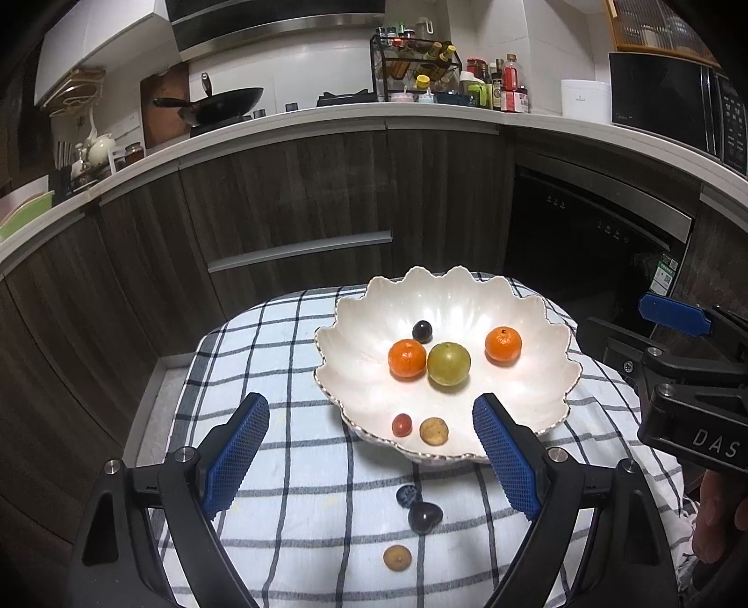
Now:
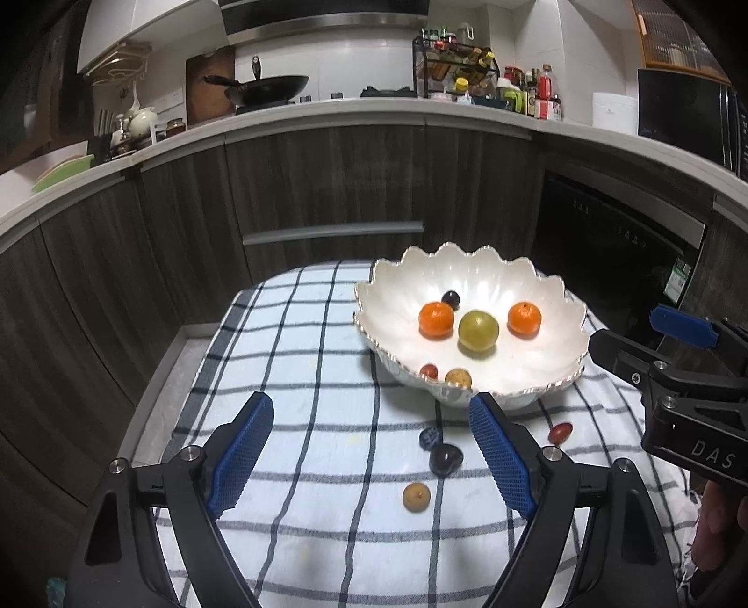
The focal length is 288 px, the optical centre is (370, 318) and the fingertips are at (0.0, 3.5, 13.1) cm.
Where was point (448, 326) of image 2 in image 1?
[420, 366]
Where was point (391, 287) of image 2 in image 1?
[357, 325]
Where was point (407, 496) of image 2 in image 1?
[388, 561]
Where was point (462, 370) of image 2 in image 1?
[437, 419]
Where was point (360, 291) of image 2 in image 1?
[321, 339]
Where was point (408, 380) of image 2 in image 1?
[378, 442]
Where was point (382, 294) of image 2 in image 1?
[347, 335]
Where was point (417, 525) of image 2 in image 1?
[401, 583]
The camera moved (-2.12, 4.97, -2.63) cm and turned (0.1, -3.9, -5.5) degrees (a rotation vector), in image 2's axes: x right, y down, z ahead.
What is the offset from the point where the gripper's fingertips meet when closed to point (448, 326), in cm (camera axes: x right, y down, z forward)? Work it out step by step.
In image 1: (420, 366)
Lens distortion: small
With the camera's turn undone = (420, 366) rotated by (-0.1, 3.9, 5.5) degrees = (435, 373)
Disparity in y = 373 - 326 = 47 px
Pixels from centre = 373 - 318 = 55 px
Depth = (focal length * move down - pixels from centre * move ahead) / disparity = (288 * 4.97 - 55 * (-2.63)) / 47 = (1431.36 - (-144.65)) / 47 = 1576.01 / 47 = 33.5 cm
Right of the camera ~ 9.3 cm
Down from the camera ~ 1.0 cm
Offset = (right, down, depth) - fingertips = (9.3, 1.0, 33.5) - (0.0, 3.5, 13.1) = (9.3, -2.5, 20.4) cm
Between the fingers? no
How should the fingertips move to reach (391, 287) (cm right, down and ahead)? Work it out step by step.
In image 1: (357, 325)
Lens distortion: small
With the camera's turn undone = (357, 325) rotated by (-0.1, 3.9, 5.5) degrees = (376, 325)
Disparity in y = 325 - 287 = 38 px
Pixels from centre = 325 - 318 = 7 px
Depth = (focal length * move down - pixels from centre * move ahead) / disparity = (288 * 4.97 - 7 * (-2.63)) / 38 = (1431.36 - (-18.41)) / 38 = 1449.77 / 38 = 38.2 cm
Right of the camera = (x - centre x) * depth / focal length = (391 - 370) * 38.2 / 288 = 2.8 cm
Down from the camera = (y - centre y) * depth / focal length = (287 - 318) * 38.2 / 288 = -4.1 cm
Offset = (right, down, depth) - fingertips = (2.8, -4.1, 38.2) - (0.0, 3.5, 13.1) = (2.8, -7.6, 25.1) cm
Between the fingers? no
